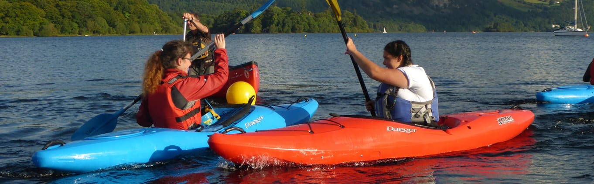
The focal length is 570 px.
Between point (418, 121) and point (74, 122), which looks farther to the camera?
point (74, 122)

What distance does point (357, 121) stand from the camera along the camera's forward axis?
6094mm

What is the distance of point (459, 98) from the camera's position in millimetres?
12297

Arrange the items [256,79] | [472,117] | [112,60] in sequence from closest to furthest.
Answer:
[472,117] → [256,79] → [112,60]

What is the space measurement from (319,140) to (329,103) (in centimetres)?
594

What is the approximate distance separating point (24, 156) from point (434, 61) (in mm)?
22602

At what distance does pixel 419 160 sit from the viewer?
20.8ft

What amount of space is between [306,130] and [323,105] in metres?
5.48

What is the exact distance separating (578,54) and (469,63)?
1174cm

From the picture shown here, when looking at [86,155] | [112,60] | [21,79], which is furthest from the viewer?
[112,60]

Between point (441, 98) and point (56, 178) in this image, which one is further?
point (441, 98)

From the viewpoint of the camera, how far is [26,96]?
12.8 metres

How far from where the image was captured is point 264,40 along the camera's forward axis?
66.4 meters

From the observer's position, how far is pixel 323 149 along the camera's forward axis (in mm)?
5816

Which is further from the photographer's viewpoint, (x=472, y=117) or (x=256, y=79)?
(x=256, y=79)

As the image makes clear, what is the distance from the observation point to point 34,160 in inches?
209

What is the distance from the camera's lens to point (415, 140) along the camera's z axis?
20.5ft

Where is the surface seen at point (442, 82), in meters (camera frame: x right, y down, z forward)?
(4.14, -0.27, 16.17)

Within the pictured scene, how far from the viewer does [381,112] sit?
20.6 feet

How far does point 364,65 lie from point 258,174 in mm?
1538

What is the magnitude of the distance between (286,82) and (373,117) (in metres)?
10.5

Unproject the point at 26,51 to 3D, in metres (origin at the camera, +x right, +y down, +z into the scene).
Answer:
(-17.99, -2.69, 37.75)

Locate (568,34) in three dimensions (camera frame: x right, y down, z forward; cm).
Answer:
(3788, -799, 7900)
